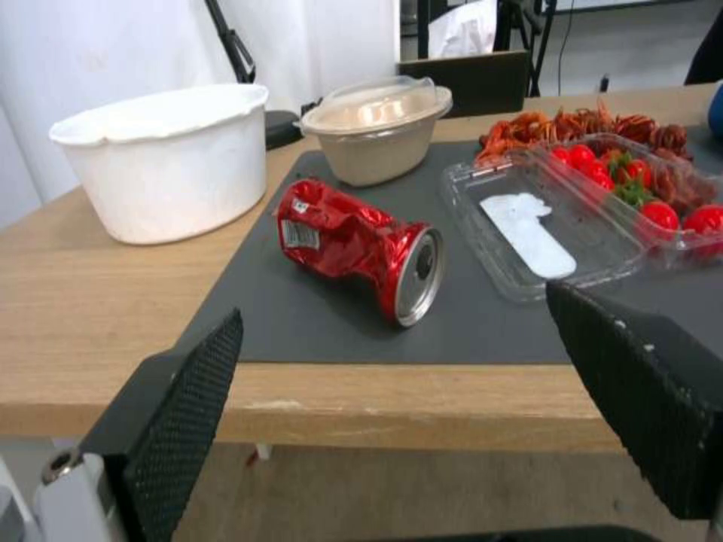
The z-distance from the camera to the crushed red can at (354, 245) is 25 cm.
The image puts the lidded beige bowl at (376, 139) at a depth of 39 cm.
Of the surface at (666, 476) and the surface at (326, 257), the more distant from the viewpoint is the surface at (326, 257).
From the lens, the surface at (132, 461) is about 7 cm away.
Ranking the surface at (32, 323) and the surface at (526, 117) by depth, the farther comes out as the surface at (526, 117).
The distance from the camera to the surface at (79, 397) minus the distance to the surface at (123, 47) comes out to -54 cm.
